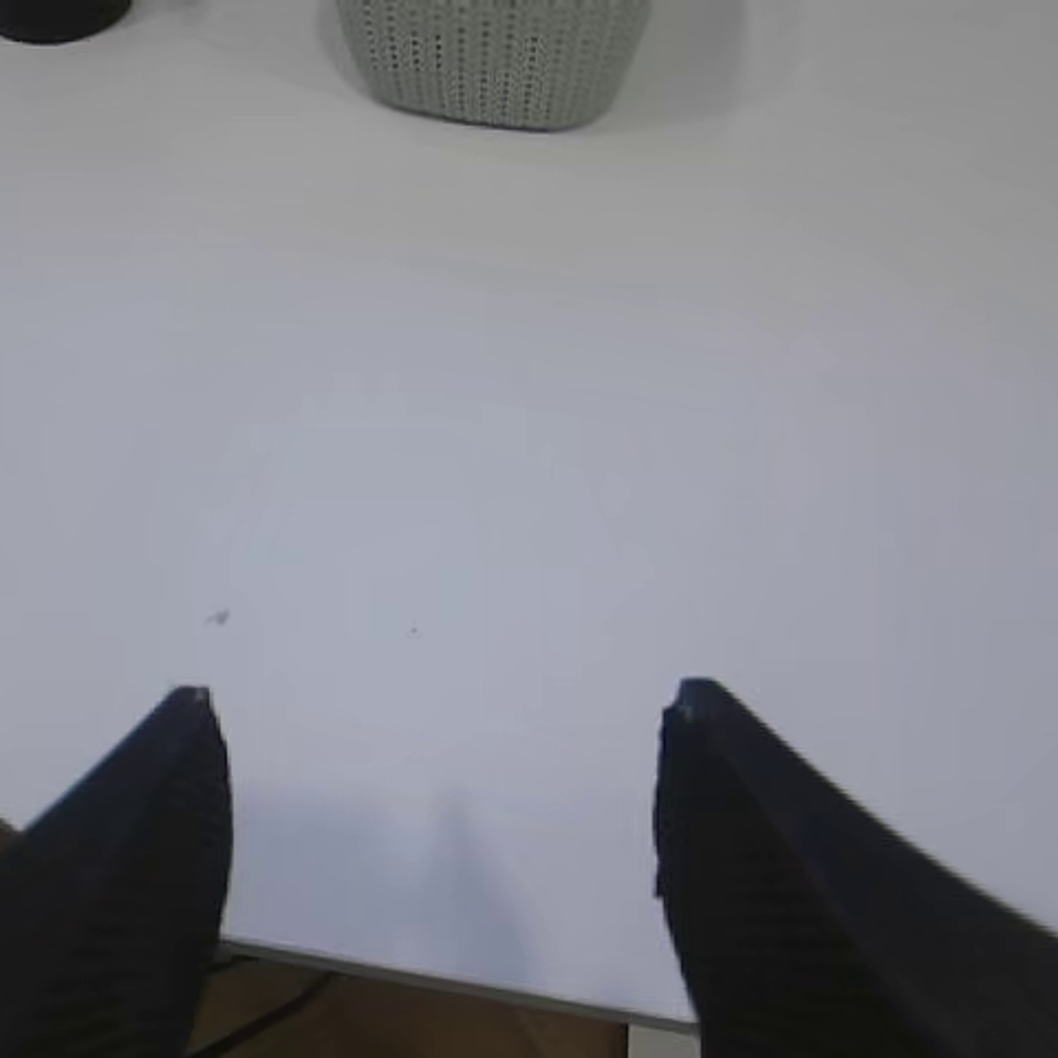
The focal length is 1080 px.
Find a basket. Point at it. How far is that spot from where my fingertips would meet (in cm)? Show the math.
Where the fingertips would meet: pixel (437, 714), depth: about 12.1 cm
Basket: pixel (510, 65), depth: about 48.1 cm
Forward = object depth - fingertip depth = 48.1 - 12.1 = 36.0 cm
Right of the fingertips: about 2.9 cm
Down from the fingertips: about -21.3 cm
Straight-line distance = sqrt(forward^2 + right^2 + down^2) = sqrt(36.0^2 + 2.9^2 + (-21.3)^2) = 41.9 cm
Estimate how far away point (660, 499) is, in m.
0.399
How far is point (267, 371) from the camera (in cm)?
43.1
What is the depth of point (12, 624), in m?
0.366
